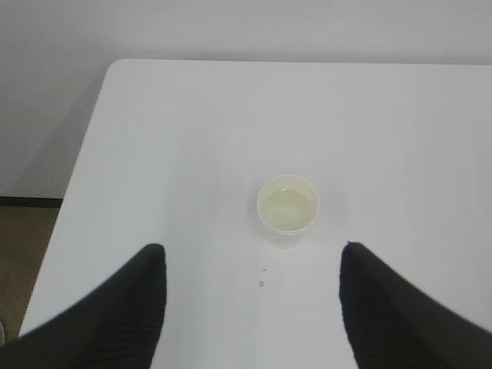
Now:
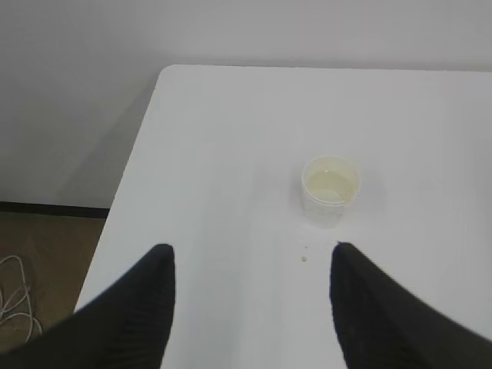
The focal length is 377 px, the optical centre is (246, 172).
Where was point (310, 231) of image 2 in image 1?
[270, 252]
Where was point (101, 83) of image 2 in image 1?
[44, 77]
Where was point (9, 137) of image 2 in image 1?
out of view
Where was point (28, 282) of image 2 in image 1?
out of view
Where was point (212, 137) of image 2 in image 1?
[166, 146]
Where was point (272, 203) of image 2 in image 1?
[230, 221]
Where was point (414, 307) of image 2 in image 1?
on the gripper
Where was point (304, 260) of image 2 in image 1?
[263, 284]
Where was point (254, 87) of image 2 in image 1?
[211, 86]
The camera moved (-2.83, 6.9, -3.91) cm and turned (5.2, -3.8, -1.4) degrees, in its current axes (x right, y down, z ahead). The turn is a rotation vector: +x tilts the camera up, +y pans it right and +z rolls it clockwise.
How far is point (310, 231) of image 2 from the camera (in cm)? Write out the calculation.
In image 1: (270, 252)
Lens distortion: small
Corrected for the turn = (270, 252) rotated by (-5.2, 3.8, 1.4) degrees = (294, 290)
Parallax in y = 290 - 231 = 59 px
Pixels from centre = 290 - 172 = 118 px
Depth = (focal length × move down - pixels from centre × move ahead) / parallax = (377 × 6.9 - 118 × (-3.91)) / 59 = (2601.3 - (-461.38)) / 59 = 3062.68 / 59 = 51.9 cm
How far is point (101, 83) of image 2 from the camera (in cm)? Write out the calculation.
In image 1: (44, 77)
Lens distortion: small
Corrected for the turn = (44, 77) rotated by (-5.2, 3.8, 1.4) degrees = (80, 111)
Parallax in y = 111 - 83 = 28 px
Pixels from centre = 111 - 172 = -61 px
Depth = (focal length × move down - pixels from centre × move ahead) / parallax = (377 × 6.9 - (-61) × (-3.91)) / 28 = (2601.3 - 238.51) / 28 = 2362.79 / 28 = 84.4 cm
